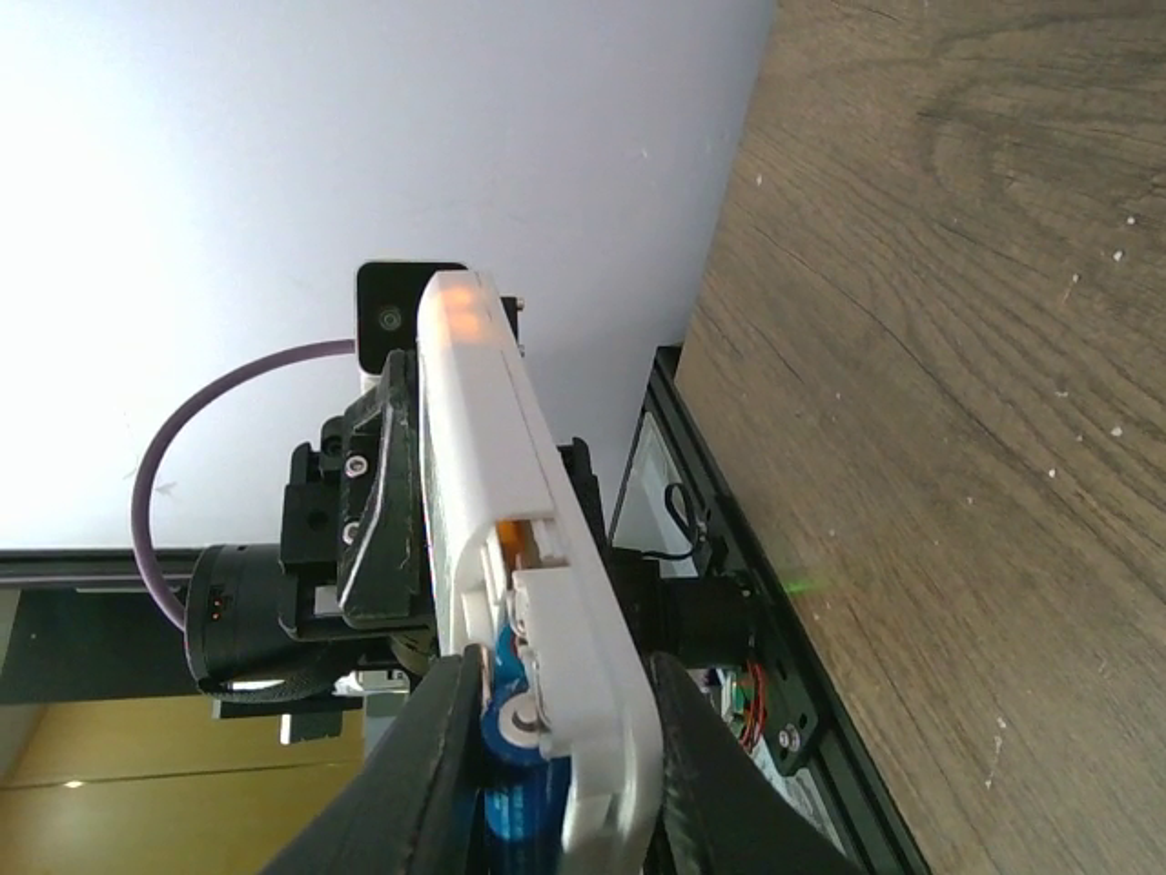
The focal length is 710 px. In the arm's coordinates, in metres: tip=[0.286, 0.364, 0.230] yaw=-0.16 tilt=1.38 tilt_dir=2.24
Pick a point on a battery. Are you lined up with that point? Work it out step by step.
Battery: pixel (523, 797)
Spot straight below the gripper: right of the picture
Gap right in the picture ≈ 0.018 m (measured parallel to the ground, though from here the point appears left of the landing spot)
Gap up in the picture ≈ -0.009 m
Picture right, in the arm's axes = (cos(yaw), sin(yaw)) = (cos(-0.16), sin(-0.16)) = (0.987, -0.159)
Picture up, in the arm's axes = (-sin(yaw), cos(yaw)) = (0.159, 0.987)
Move = gap right × picture right + gap up × picture up = 0.018 × (0.987, -0.159) + (-0.009) × (0.159, 0.987) = (0.016, -0.012) m
New position = tip + move = (0.286, 0.364) + (0.016, -0.012) = (0.302, 0.352) m
Length of the move = √(0.016² + (-0.012)²) = 0.02000 m
Lined up (within 0.02 m)? 0.02000 ≥ 0.02, so no
